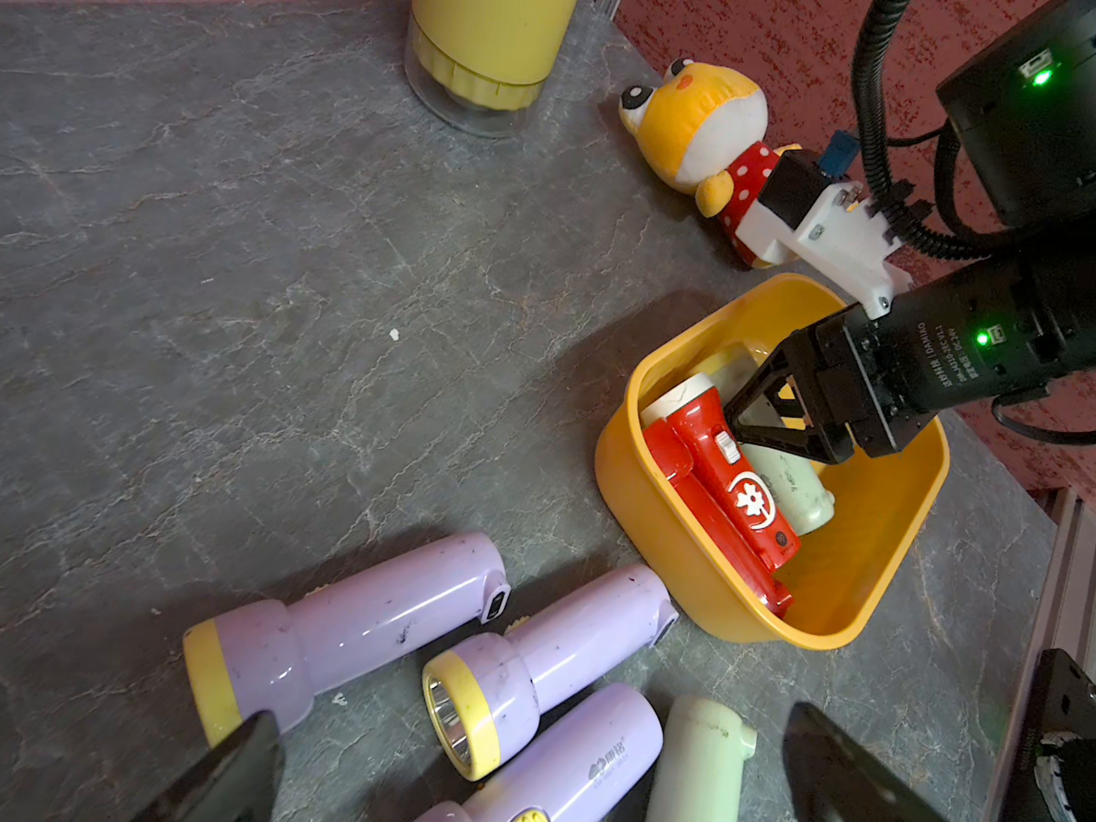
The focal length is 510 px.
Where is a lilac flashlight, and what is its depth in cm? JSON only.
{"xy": [496, 682], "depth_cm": 19.4}
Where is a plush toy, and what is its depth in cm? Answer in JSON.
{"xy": [696, 123], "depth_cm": 40.9}
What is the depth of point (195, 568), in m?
0.213
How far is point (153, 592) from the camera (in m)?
0.204
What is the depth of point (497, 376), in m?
0.312
